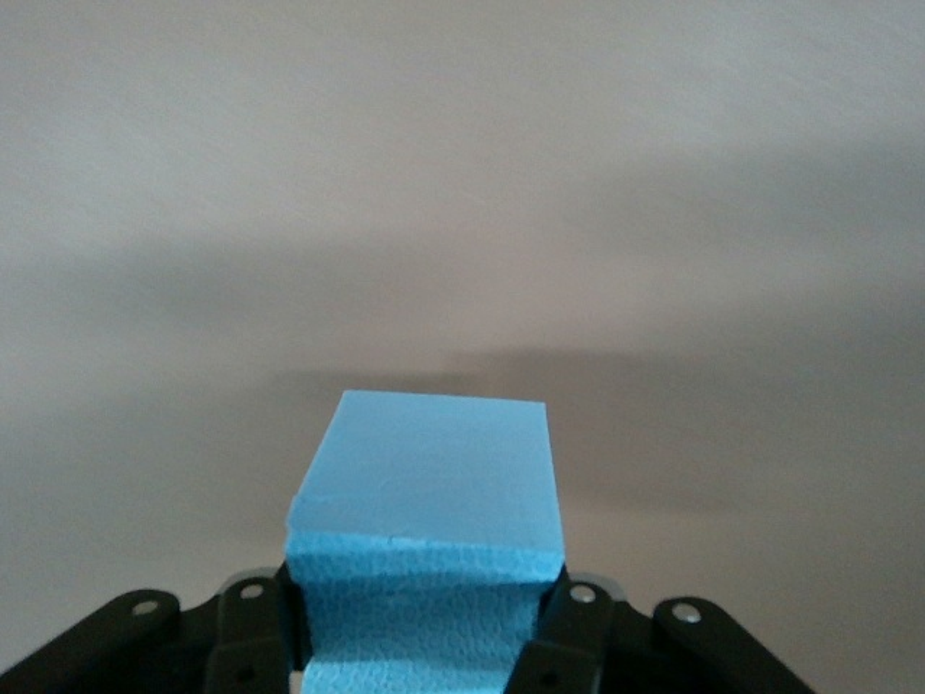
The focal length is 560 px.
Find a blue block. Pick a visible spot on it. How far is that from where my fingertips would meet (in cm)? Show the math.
Where the fingertips would meet: pixel (431, 565), depth ≈ 16.4 cm
Blue block: pixel (425, 550), depth ≈ 11.4 cm
Ahead = object depth - fingertip depth = 11.4 - 16.4 = -5.0 cm
Right of the fingertips ≈ 0.2 cm
Down from the fingertips ≈ -2.2 cm
Straight-line distance = √(ahead² + right² + down²) = √((-5.0)² + 0.2² + (-2.2)²) = 5.5 cm
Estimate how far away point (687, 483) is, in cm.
22.3
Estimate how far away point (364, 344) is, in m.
0.215
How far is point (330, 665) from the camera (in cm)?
12.5
